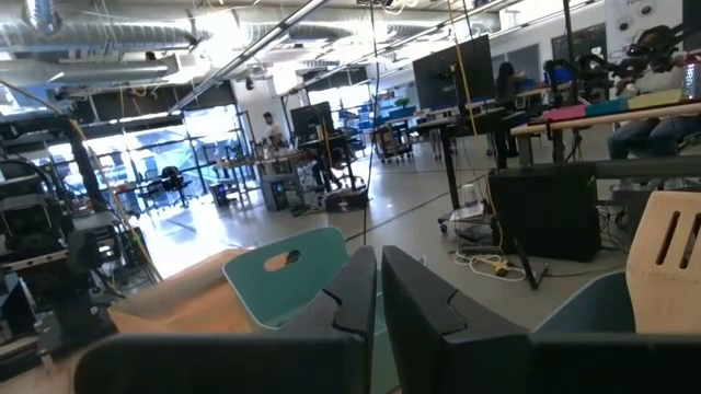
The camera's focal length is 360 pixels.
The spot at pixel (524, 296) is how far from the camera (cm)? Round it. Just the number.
196

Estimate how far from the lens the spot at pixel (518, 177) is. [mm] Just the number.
2318

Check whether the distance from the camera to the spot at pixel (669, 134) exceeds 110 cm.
Yes.

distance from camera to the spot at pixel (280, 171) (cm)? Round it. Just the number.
563

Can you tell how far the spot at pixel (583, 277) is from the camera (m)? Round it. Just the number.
2.01

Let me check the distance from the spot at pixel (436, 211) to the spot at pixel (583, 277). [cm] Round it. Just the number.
185

